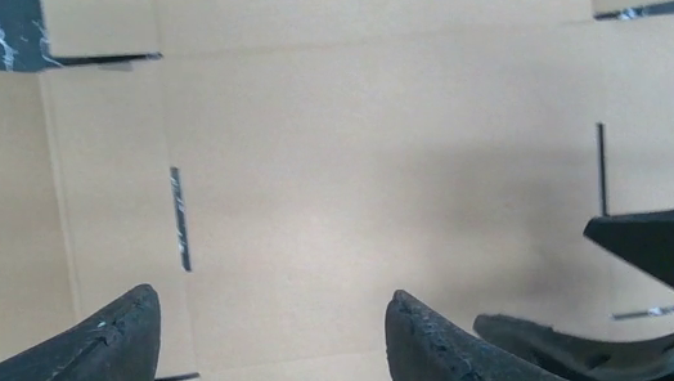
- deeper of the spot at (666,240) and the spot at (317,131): The spot at (317,131)
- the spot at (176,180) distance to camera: 30.9 centimetres
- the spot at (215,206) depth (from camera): 31.3 centimetres
